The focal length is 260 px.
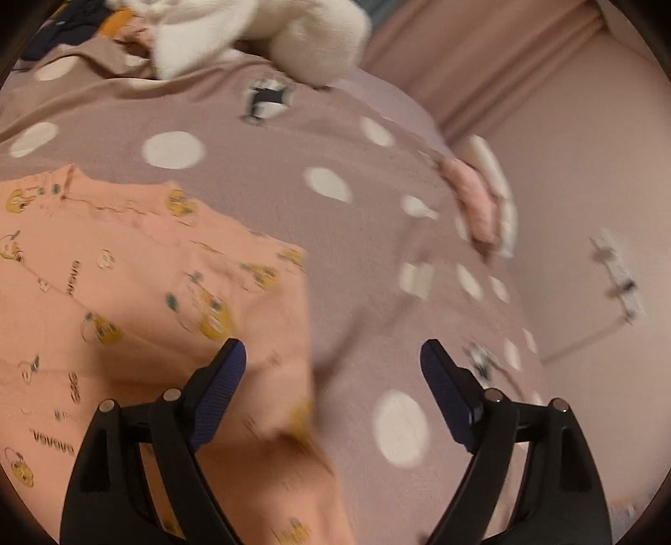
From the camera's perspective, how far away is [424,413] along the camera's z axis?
20.7 centimetres

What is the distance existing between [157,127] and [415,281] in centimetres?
34.5

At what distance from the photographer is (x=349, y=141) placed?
336mm

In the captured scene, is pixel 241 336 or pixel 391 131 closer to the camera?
pixel 241 336

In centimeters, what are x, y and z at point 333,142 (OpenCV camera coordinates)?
(-0.5, -18.4, 32.7)

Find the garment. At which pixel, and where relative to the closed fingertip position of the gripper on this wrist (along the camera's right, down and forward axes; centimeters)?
(146, 293), offset (-11.7, -2.3, -0.3)

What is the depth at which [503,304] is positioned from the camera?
1.637ft

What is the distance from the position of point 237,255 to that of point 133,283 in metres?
0.081

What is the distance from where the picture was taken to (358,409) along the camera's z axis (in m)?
0.173

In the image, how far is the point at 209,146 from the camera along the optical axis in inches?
8.74

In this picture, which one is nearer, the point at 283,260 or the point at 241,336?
the point at 241,336

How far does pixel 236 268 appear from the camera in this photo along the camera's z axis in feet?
0.583

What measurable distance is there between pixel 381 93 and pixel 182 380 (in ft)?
3.022

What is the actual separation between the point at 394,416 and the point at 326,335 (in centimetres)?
9.1

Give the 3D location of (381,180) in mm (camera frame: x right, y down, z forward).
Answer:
(68, -140, 366)

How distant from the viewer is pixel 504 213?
45.2 centimetres

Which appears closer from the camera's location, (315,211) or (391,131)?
(315,211)

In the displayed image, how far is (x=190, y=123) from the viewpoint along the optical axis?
0.219m
